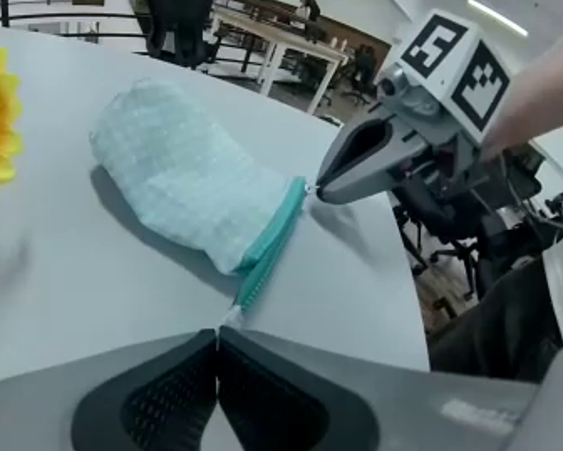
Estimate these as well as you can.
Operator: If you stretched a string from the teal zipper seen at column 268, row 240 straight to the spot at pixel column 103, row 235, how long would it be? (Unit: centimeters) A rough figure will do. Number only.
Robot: 12
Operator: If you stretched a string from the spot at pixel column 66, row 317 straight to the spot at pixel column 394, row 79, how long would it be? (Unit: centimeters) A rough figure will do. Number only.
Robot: 30
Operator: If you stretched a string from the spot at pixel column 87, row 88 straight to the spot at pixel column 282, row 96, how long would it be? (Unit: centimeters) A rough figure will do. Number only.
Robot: 313
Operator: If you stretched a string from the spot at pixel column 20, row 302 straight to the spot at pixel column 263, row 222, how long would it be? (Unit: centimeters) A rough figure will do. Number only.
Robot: 17
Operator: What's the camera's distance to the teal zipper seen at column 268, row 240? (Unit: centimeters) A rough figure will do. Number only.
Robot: 19
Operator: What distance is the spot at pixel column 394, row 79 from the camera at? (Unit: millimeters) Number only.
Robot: 204
